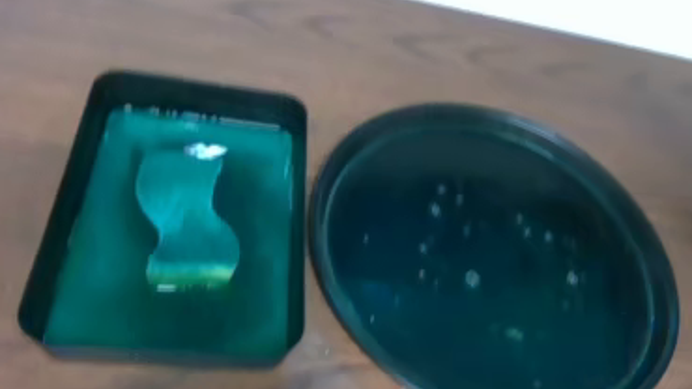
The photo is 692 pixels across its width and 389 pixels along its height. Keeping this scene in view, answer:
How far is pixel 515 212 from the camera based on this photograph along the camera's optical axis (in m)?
0.601

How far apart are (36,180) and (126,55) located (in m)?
0.178

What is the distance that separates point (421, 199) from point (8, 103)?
38.0cm

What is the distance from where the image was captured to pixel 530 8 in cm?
83.7

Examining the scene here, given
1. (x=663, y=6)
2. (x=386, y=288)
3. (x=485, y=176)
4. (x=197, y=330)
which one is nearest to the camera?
(x=197, y=330)

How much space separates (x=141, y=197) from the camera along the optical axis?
50.3 centimetres

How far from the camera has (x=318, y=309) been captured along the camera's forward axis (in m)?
0.493

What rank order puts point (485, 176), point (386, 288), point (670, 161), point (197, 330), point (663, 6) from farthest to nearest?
1. point (663, 6)
2. point (670, 161)
3. point (485, 176)
4. point (386, 288)
5. point (197, 330)

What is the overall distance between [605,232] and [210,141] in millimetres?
403

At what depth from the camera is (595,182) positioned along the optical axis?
64.5 centimetres

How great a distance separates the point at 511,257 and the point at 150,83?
0.367m

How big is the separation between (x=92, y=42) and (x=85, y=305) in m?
0.305

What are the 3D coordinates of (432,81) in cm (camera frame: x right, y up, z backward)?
(10.4, 13.2, -71.8)

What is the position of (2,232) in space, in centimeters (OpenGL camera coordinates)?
(-25.9, -3.0, -48.3)

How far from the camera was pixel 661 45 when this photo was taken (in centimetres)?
88.0

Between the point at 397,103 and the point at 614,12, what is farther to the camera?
the point at 614,12

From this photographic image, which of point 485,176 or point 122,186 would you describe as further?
point 485,176

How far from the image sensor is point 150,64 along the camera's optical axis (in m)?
0.637

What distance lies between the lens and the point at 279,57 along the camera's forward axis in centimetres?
68.9

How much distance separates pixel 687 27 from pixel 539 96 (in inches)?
12.01

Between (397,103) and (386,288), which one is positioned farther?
(397,103)

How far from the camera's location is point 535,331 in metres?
0.514

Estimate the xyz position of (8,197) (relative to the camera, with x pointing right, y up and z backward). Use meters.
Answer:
(-0.266, -0.003, -0.505)
